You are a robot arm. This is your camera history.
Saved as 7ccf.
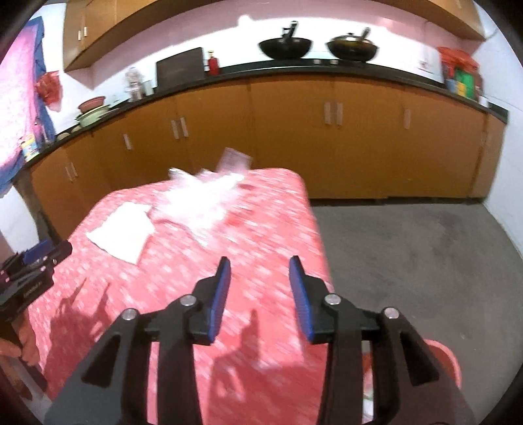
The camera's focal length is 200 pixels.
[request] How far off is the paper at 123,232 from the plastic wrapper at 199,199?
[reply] 6.5 inches
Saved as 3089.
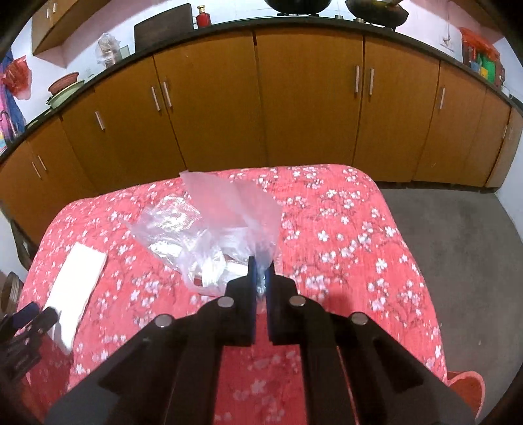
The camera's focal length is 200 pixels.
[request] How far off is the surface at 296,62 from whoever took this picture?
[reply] 20.9 inches
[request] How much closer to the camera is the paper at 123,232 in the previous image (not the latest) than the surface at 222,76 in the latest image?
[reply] 11.1 inches
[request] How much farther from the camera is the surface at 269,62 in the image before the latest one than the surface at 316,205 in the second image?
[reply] 36.2 inches
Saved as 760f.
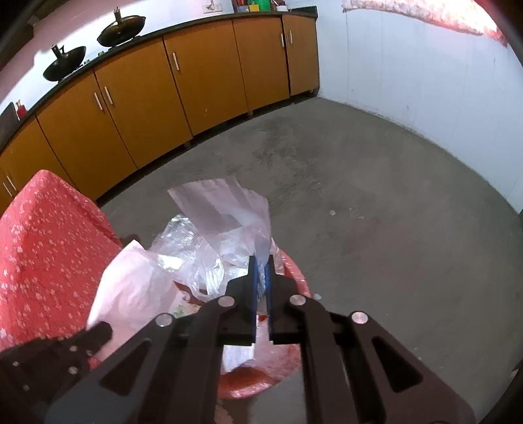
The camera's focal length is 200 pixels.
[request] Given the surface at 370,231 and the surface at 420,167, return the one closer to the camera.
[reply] The surface at 370,231
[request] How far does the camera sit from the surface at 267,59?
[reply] 41.0 inches
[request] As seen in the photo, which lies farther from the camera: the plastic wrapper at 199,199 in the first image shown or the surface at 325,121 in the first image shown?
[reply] The surface at 325,121 in the first image shown
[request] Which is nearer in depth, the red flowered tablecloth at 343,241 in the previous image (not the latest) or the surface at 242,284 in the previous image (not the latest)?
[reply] The surface at 242,284 in the previous image (not the latest)
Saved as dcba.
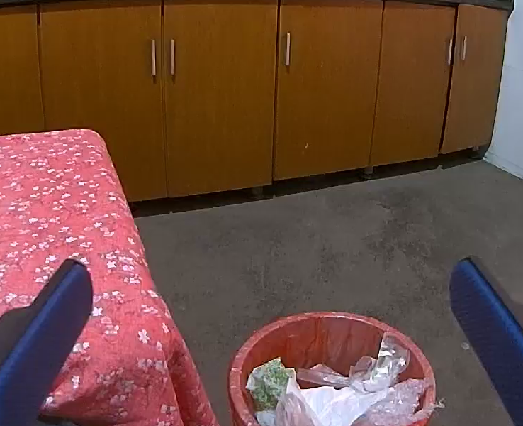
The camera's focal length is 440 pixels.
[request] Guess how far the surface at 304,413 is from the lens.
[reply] 19.7 inches
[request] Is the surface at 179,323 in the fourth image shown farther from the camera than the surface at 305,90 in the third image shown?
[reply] No
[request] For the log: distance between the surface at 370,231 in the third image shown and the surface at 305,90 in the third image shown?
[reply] 52.0 inches
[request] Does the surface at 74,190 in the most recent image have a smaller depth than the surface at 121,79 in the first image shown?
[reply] Yes
